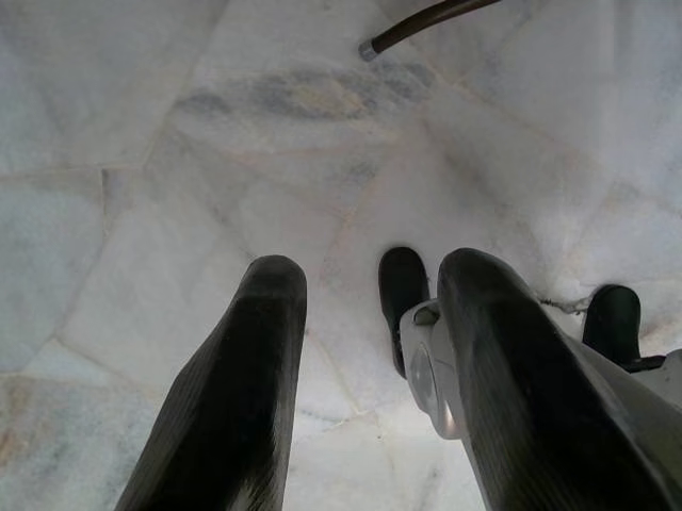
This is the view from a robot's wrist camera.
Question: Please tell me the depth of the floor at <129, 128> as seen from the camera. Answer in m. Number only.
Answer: 0.645

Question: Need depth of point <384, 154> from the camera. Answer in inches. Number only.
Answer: 25.2

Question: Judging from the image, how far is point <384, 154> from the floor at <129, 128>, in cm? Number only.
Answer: 38.1

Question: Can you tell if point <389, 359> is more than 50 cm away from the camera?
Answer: yes

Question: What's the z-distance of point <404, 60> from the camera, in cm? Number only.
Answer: 62.6

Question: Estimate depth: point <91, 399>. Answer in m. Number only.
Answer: 0.659

